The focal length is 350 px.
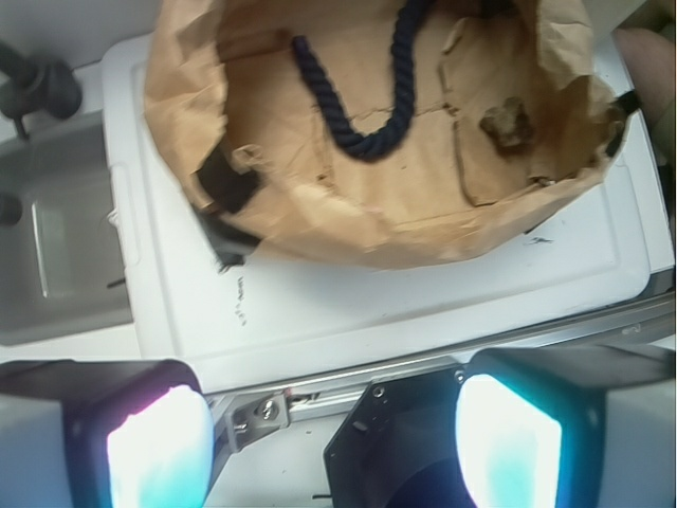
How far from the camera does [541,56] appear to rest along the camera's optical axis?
18.8 cm

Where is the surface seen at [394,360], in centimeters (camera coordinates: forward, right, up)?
(26.7, 5.6, -7.8)

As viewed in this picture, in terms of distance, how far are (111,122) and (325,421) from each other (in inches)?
11.90

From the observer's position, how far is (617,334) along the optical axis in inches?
10.01

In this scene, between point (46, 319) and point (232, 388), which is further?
point (46, 319)

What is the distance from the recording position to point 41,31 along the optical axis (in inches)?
9.41

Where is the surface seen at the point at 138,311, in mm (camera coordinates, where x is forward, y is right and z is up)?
(267, -143, -41)

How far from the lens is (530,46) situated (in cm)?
25.3

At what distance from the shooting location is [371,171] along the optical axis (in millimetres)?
272

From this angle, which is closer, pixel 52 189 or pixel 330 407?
pixel 330 407

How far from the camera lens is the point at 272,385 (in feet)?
0.87

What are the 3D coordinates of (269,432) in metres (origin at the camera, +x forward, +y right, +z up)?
(0.248, -0.038, -0.125)

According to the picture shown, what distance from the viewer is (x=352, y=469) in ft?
0.79

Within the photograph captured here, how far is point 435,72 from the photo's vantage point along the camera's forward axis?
276mm

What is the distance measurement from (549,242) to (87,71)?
41.5 centimetres

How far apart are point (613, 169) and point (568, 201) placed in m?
0.18

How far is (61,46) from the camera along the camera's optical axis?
0.26 m

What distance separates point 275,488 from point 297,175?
0.26m

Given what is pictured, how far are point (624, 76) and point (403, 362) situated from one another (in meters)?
0.31

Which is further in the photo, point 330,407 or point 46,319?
point 46,319

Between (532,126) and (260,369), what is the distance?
0.28 m
